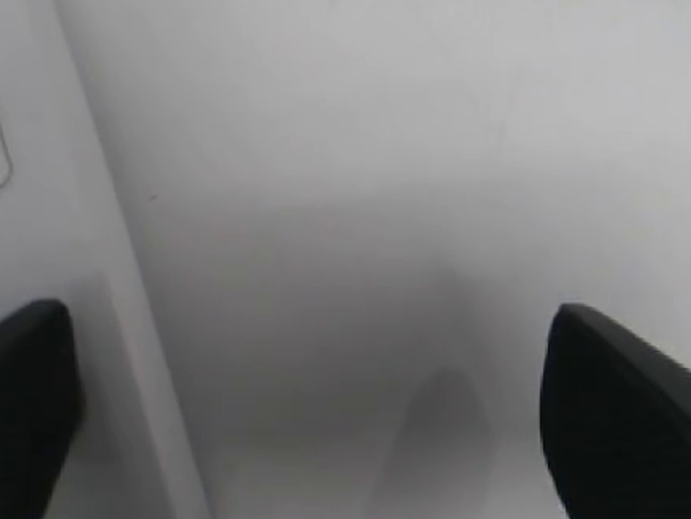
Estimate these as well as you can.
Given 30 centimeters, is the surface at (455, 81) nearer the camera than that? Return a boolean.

True

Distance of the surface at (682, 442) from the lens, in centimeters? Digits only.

8.4

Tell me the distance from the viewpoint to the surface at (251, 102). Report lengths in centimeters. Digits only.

15.1

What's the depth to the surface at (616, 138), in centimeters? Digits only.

15.0

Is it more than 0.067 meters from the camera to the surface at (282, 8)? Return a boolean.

True

